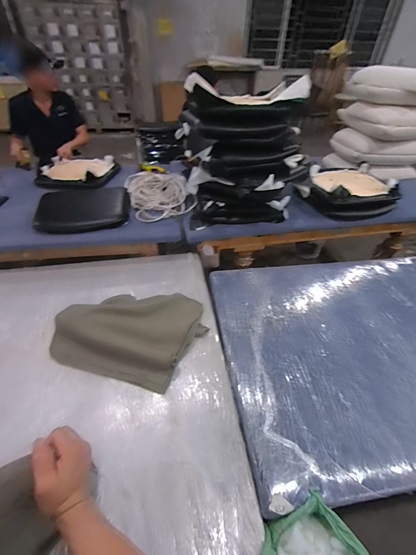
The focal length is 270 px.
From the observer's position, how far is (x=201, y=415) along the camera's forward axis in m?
0.798

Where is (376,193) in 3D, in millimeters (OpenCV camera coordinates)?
(885, -443, 1398)

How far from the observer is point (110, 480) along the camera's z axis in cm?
68.9

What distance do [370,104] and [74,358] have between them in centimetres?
212.0

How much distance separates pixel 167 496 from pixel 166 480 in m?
0.033

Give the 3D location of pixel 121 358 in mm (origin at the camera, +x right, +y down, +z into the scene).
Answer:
(-305, 286, 939)

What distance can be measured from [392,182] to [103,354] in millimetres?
1636

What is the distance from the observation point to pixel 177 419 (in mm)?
792

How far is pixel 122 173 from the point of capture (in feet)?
6.086

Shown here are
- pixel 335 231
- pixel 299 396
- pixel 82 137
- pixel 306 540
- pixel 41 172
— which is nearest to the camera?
pixel 306 540

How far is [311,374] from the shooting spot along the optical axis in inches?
35.62

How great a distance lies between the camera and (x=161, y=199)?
1.505 metres

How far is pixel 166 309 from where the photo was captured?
3.560 feet

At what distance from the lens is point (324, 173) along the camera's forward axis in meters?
1.617

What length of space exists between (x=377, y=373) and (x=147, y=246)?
1112 mm

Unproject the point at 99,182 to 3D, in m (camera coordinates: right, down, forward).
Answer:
(-0.702, -0.614, 1.721)

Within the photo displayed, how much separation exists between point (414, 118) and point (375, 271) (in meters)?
0.981

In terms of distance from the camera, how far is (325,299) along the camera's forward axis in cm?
117.0

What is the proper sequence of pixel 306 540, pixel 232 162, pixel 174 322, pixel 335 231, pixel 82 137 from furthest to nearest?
pixel 82 137 → pixel 335 231 → pixel 232 162 → pixel 174 322 → pixel 306 540

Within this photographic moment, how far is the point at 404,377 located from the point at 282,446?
50.5 cm

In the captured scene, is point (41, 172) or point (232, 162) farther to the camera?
point (41, 172)

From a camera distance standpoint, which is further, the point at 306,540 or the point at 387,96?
the point at 387,96

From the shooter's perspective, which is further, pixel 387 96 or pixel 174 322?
pixel 387 96
